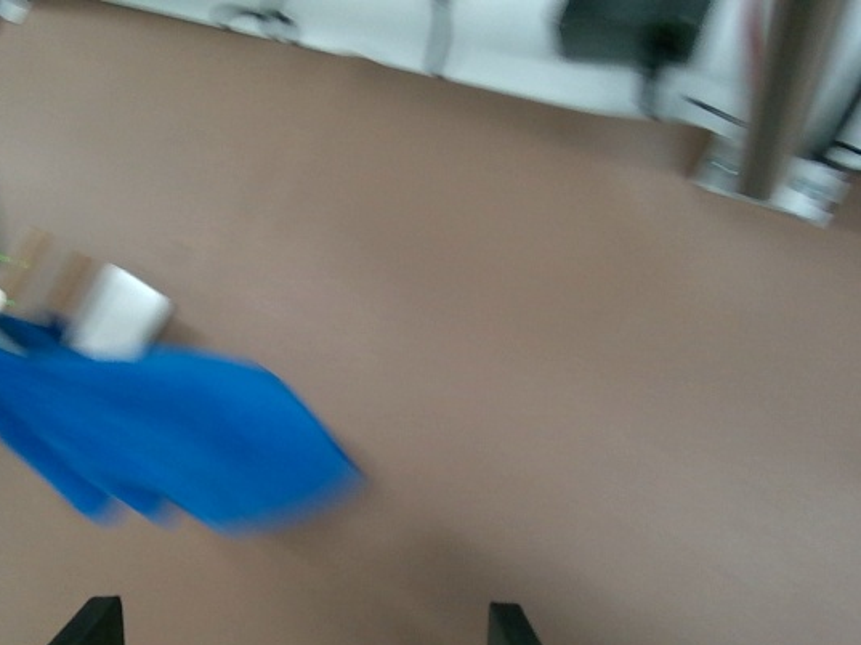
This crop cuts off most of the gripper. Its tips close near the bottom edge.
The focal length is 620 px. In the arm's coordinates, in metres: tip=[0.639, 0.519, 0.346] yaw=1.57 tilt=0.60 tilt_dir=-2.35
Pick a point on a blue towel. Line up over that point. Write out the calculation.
Blue towel: pixel (108, 437)
Spot straight below the gripper: (538, 585)
Gap right in the image ≈ -0.139 m
Gap up in the image ≈ 0.073 m
Image right, in the arm's axes = (cos(yaw), sin(yaw)) = (cos(1.57), sin(1.57)) = (0.001, 1.000)
Image up, in the arm's axes = (-sin(yaw), cos(yaw)) = (-1.000, 0.001)
Move = gap right × image right + gap up × image up = -0.139 × (0.001, 1.000) + 0.073 × (-1.000, 0.001) = (-0.073, -0.139) m
New position = tip + move = (0.639, 0.519) + (-0.073, -0.139) = (0.566, 0.380) m
Length of the move = √((-0.073)² + (-0.139)²) = 0.157 m
Lined up before moving (within 0.02 m)? 0.157 ≥ 0.02, so no
